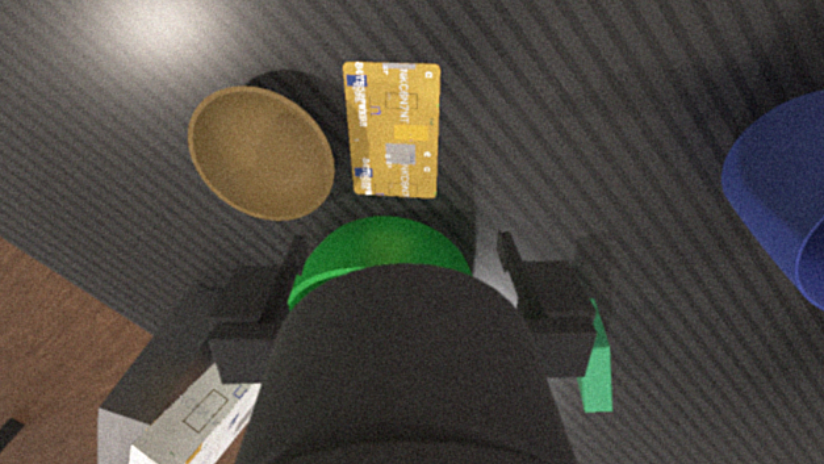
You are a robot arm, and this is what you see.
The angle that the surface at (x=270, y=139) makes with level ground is 0 deg.
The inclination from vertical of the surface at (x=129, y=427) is 90 deg.
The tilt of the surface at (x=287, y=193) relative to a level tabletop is 41 deg.
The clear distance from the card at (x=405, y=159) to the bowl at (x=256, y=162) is 1.5 centimeters.
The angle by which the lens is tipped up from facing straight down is 38 deg.
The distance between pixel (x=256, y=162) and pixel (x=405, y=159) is 9.6 centimeters.
